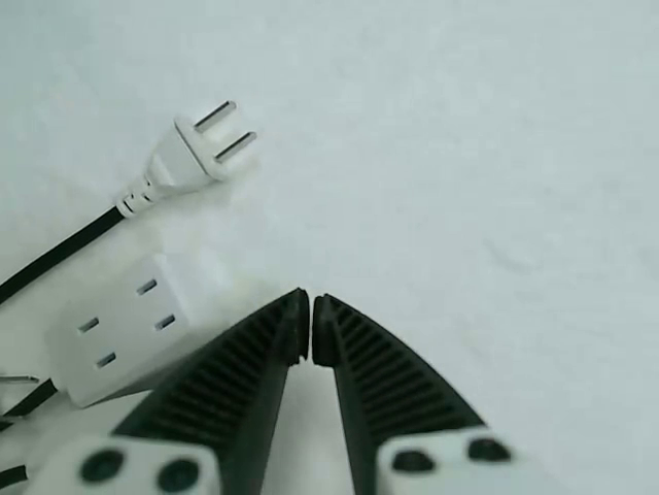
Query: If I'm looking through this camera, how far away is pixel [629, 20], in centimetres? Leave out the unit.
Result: 15.7
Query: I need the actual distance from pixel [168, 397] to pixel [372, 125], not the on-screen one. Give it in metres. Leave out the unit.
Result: 0.110
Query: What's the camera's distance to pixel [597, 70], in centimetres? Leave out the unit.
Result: 15.6
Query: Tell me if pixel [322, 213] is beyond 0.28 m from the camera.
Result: no
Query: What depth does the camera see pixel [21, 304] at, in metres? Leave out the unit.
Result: 0.166
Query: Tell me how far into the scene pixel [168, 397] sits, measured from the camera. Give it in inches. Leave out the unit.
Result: 3.6
